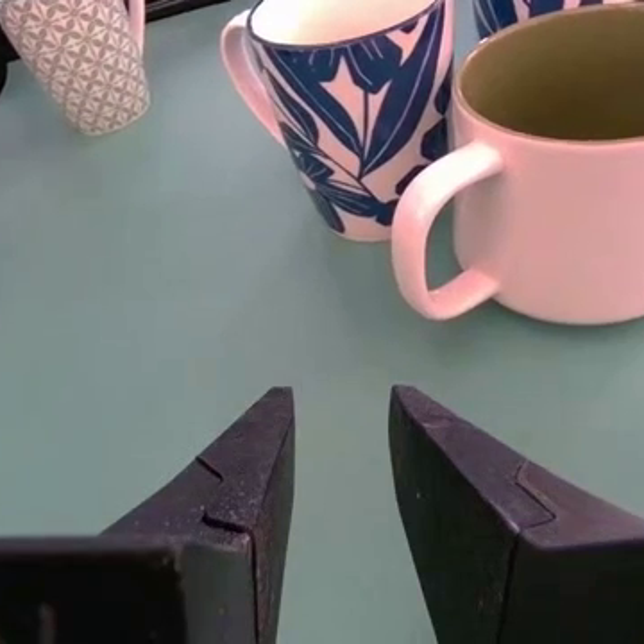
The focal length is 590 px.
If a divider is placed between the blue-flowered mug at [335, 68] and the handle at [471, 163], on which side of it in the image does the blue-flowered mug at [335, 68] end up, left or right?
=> left
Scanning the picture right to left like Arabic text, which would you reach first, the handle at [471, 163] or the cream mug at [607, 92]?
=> the cream mug
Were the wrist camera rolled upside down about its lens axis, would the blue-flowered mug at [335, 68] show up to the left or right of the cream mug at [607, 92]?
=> right
